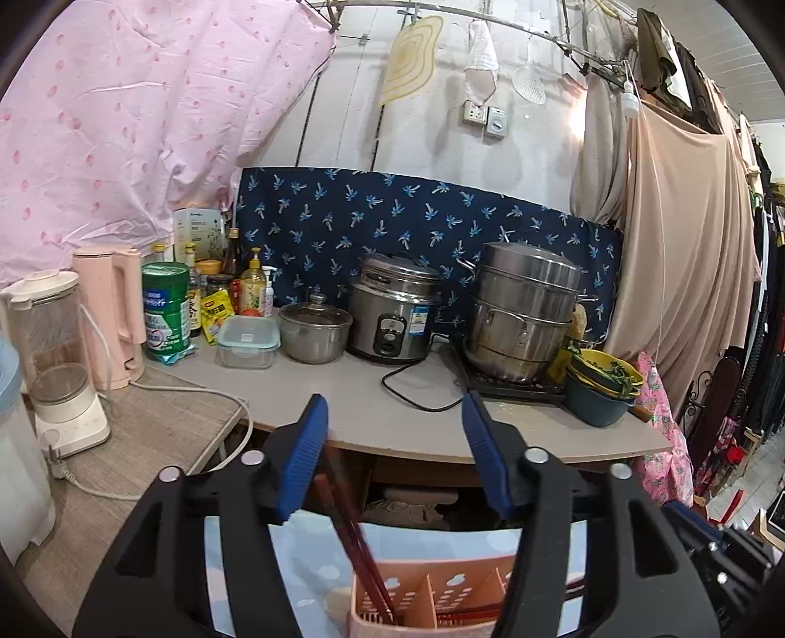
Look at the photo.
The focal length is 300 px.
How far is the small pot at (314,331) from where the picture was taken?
Close to 69.1 cm.

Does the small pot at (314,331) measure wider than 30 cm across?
No.

